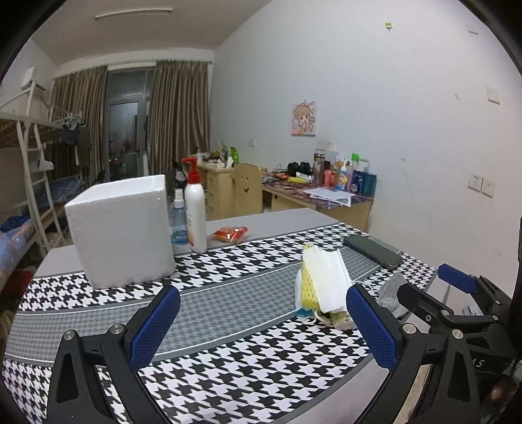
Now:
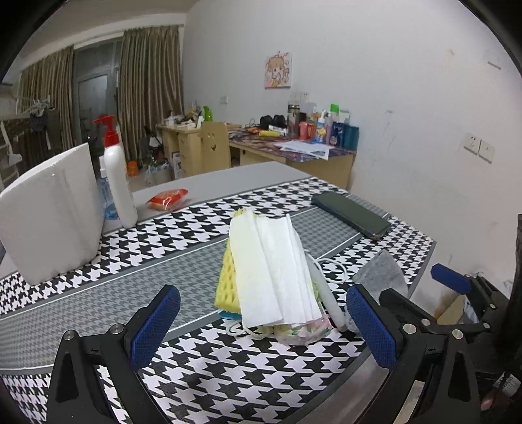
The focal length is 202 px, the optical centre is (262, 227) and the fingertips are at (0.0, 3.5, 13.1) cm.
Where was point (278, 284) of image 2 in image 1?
[337, 289]
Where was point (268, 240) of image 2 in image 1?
[328, 263]
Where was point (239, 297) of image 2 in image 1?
[317, 296]
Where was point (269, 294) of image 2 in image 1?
[335, 293]
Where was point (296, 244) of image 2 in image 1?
[345, 267]
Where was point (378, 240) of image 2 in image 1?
[393, 269]
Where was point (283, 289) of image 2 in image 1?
[341, 292]
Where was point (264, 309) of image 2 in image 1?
[333, 301]
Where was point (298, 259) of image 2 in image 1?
[347, 275]
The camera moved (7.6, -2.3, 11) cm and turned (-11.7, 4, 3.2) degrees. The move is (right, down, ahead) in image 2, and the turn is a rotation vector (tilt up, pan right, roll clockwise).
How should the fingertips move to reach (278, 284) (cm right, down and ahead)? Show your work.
Same point in image 1: (337, 289)
Lens distortion: too large to triangulate
Depth ≈ 16.6 cm
Right of the camera ≈ 1.3 cm
Down from the camera ≈ 4.9 cm
From the fingertips = (right, down, depth) − fingertips = (1.3, 4.9, 16.6) − (0.0, 3.5, 13.1) = (1.3, 1.4, 3.5) cm
Is that point where the fingertips would close? no
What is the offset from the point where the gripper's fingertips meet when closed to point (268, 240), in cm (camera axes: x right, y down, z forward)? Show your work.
Same point in image 1: (328, 263)
Lens distortion: too large to triangulate
Depth ≈ 19.7 cm
Right of the camera = (x − centre x) × depth / focal length = (268 − 262) × 19.7 / 202 = 0.6 cm
Down from the camera = (y − centre y) × depth / focal length = (240 − 227) × 19.7 / 202 = 1.3 cm
From the fingertips = (right, down, depth) − fingertips = (0.6, 1.3, 19.7) − (0.0, 3.5, 13.1) = (0.6, -2.2, 6.6) cm
Is that point where the fingertips would close? no
